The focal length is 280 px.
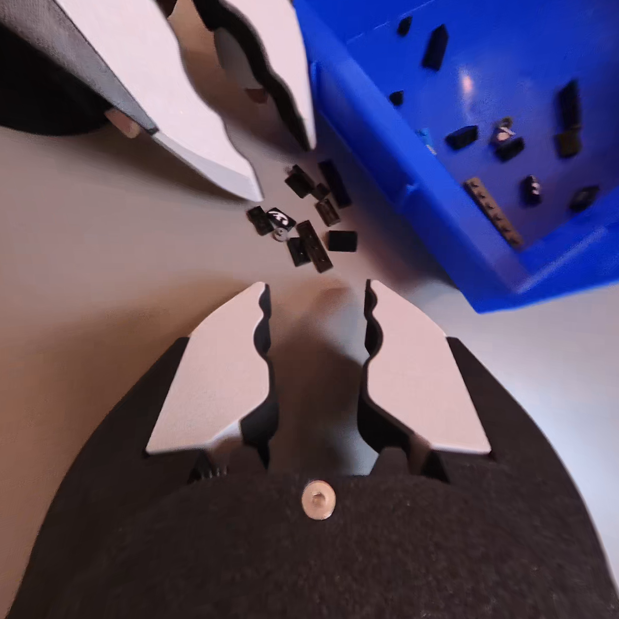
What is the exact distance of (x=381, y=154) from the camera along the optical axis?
12.5cm

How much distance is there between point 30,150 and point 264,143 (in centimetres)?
14.0

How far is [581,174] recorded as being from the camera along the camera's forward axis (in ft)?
0.560

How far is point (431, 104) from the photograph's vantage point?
180mm

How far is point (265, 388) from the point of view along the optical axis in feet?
0.249

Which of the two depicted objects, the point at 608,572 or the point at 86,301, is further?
the point at 86,301

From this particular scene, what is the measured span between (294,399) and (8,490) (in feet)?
0.452

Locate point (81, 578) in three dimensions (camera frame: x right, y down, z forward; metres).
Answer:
(-0.033, 0.039, 0.044)

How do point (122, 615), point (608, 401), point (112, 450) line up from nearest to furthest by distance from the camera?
1. point (122, 615)
2. point (112, 450)
3. point (608, 401)

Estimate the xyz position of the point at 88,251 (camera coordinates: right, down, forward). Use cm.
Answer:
(-12.3, -3.3, 16.1)

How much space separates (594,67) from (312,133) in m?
0.217

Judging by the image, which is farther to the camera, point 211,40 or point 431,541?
point 211,40

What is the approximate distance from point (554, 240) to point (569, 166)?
0.069 metres

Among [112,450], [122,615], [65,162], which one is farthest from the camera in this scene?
[65,162]

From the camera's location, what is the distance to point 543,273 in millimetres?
106

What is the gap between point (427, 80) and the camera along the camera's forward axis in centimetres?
18.4

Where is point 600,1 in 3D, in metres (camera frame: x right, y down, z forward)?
(0.219, -0.232, 0.198)

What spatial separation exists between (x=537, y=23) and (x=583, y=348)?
0.234m

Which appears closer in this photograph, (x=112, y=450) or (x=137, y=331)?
(x=112, y=450)

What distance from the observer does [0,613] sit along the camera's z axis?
0.129m

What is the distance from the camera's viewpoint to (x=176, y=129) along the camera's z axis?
0.376 ft

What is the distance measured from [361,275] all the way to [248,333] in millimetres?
87

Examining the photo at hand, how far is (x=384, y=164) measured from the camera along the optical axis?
128mm
